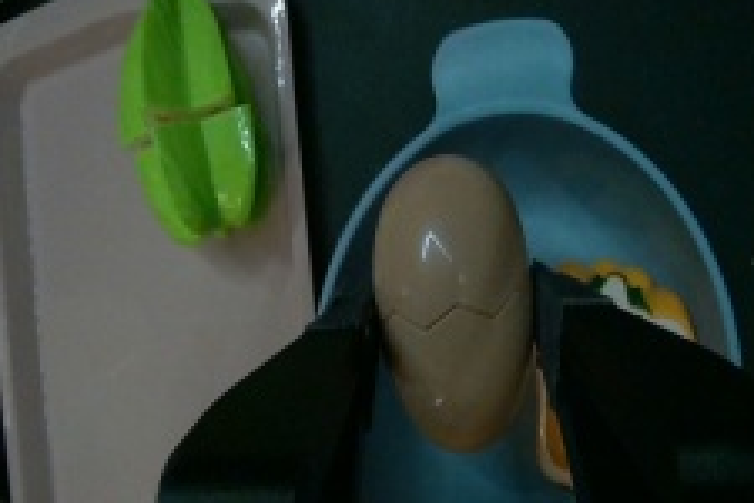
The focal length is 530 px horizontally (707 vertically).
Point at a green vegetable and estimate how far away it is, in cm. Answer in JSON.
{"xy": [199, 105], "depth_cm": 18.2}
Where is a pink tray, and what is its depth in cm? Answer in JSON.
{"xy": [135, 313], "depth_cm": 22.6}
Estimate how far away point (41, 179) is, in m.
0.23
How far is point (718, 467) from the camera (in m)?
0.07
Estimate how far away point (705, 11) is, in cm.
18.2
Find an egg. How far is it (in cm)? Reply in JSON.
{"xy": [447, 306], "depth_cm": 11.5}
